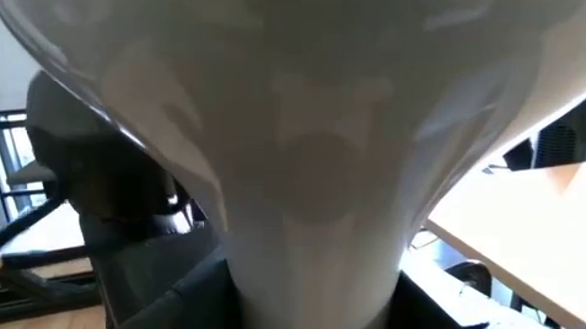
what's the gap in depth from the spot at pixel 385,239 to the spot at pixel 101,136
about 7.8 cm
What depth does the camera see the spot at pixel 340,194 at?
about 6.0 cm
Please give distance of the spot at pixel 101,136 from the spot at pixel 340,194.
about 11.8 cm
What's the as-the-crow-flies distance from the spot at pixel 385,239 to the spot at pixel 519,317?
about 2.4 cm
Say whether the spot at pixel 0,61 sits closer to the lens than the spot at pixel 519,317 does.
no
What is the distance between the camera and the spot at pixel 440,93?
about 5.4 cm
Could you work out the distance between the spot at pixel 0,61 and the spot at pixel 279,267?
about 297.3 cm
